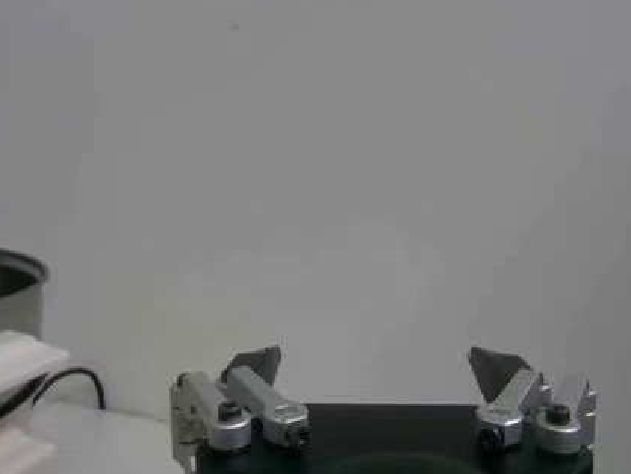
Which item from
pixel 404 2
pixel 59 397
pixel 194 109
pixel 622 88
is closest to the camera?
pixel 622 88

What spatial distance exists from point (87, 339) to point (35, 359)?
0.372m

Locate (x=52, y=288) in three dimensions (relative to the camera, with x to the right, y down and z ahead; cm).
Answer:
(-32.3, 6.4, 64.0)

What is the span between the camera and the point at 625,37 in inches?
17.33

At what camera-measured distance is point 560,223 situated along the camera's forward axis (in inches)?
18.55

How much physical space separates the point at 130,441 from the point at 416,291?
1.152 ft

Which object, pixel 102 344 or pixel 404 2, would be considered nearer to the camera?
pixel 404 2

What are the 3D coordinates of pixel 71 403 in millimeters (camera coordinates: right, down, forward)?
(-300, 206, 639)

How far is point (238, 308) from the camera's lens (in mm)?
577

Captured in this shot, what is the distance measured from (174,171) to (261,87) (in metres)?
0.139

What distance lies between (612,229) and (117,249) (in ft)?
1.774

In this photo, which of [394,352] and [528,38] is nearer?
[528,38]

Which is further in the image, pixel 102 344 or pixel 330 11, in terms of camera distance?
pixel 102 344

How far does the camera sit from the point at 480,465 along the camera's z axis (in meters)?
0.135

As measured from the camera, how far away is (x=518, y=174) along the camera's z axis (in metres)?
0.478

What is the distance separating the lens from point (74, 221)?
62.4 cm

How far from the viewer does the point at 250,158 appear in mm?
560

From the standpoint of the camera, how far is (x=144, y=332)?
24.07 inches

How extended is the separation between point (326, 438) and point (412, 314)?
38.6 cm

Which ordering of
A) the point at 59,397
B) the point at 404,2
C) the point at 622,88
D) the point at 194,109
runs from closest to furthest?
1. the point at 622,88
2. the point at 404,2
3. the point at 194,109
4. the point at 59,397

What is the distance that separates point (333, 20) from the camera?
524 millimetres

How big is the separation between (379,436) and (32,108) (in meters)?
0.625

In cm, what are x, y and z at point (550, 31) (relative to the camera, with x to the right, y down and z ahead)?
(22.2, -19.4, 45.9)
